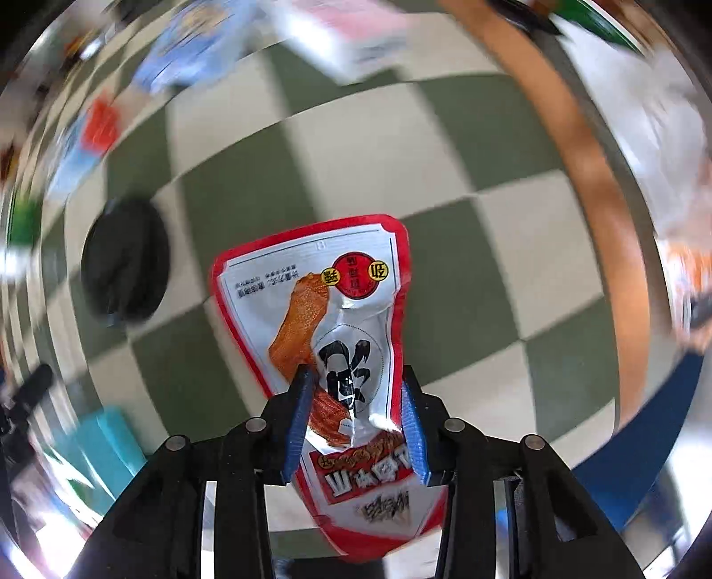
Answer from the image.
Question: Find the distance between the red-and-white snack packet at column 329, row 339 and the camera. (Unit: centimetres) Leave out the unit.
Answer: 11.6

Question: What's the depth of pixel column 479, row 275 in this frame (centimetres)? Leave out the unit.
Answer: 11.9

